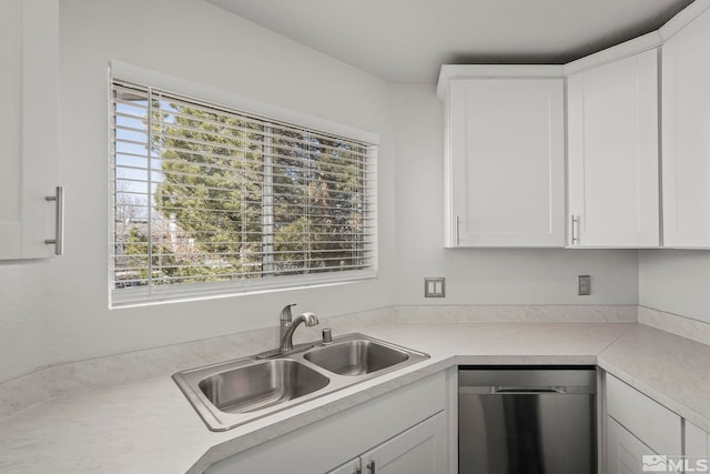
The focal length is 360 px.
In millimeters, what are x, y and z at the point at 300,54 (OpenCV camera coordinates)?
(-278, -922, 1823)

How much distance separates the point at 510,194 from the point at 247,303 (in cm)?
143

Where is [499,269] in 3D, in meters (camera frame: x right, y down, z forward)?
(0.89, 0.20, 2.22)

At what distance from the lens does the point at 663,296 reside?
197cm

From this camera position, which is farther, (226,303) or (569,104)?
(569,104)

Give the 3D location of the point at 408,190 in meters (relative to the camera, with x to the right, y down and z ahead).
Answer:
(0.34, -0.29, 2.25)

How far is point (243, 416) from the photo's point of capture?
103 cm

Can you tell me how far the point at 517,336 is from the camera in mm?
1857

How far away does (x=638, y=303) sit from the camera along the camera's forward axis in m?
2.17

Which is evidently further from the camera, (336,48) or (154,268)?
(336,48)

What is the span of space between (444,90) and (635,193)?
1.08 meters

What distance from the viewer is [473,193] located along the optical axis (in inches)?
75.1

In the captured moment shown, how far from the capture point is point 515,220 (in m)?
1.89

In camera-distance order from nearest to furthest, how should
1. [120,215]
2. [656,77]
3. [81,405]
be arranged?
[81,405] → [120,215] → [656,77]

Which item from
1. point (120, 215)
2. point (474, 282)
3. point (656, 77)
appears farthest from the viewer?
point (474, 282)

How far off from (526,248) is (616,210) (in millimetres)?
458

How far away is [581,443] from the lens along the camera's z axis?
1531mm

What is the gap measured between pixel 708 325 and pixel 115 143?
2652 millimetres

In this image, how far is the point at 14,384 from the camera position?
1.04m

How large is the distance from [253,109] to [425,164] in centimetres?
110

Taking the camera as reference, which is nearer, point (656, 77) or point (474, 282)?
point (656, 77)

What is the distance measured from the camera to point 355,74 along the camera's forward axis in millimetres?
2062

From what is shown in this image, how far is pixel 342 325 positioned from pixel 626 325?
64.7 inches
